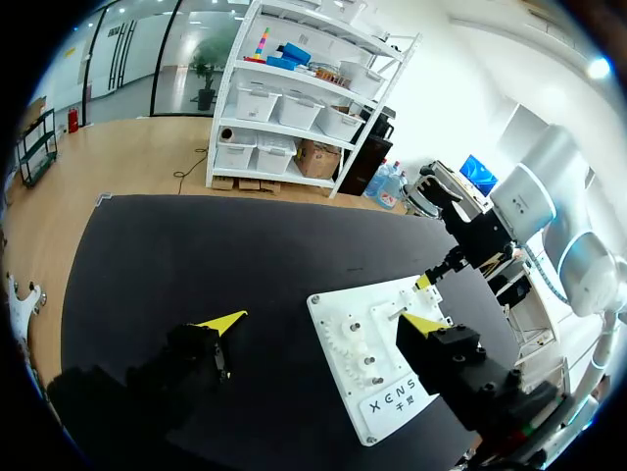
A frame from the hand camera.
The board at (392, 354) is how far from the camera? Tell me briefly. The distance from the camera to the board at (392, 354) is 276 mm.
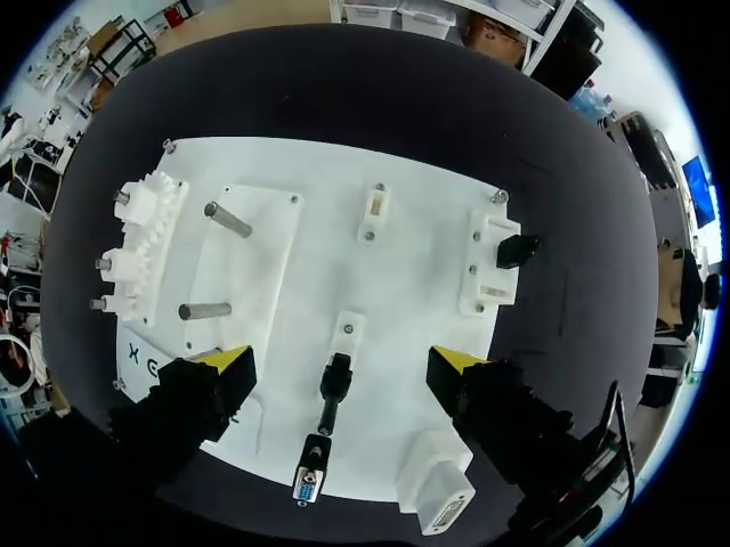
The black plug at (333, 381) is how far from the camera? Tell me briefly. The distance from the camera to the black plug at (333, 381) is 98 mm.
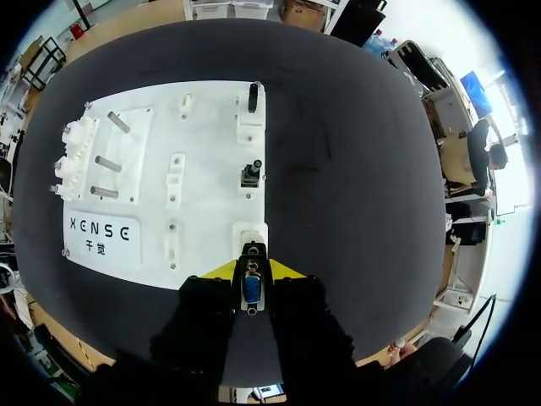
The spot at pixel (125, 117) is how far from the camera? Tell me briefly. The distance from the camera to the spot at pixel (125, 117) is 164 mm.
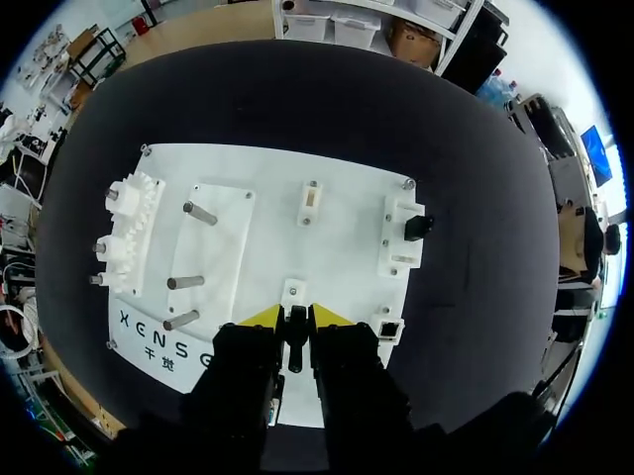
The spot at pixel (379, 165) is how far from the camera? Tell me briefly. The distance from the camera to the spot at pixel (379, 165) is 184 mm.
